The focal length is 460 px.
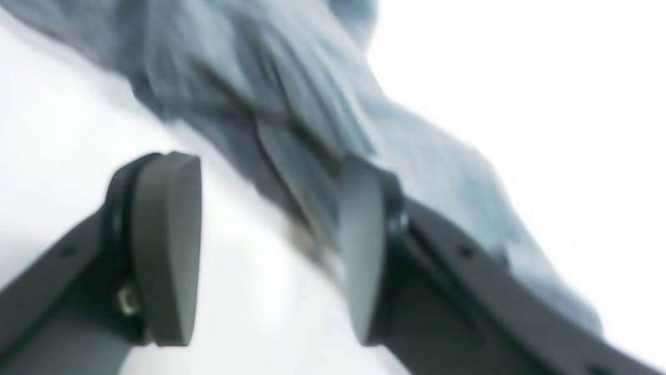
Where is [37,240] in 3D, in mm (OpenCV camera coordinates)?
(-134, 24, 190)

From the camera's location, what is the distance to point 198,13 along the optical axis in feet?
0.656

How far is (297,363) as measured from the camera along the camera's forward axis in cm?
20.3

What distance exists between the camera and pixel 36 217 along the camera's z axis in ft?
0.634

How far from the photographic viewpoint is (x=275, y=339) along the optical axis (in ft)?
0.673

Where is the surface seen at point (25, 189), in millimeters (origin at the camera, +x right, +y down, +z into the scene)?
(-144, 1, 196)

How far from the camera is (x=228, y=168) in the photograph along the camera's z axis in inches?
9.07

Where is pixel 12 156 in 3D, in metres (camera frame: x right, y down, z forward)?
(-0.154, -0.015, 0.199)

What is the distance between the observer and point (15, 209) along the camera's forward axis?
192mm

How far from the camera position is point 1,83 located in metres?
0.209

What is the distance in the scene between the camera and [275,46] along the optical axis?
19.9cm

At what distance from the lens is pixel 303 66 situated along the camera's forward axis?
200 millimetres
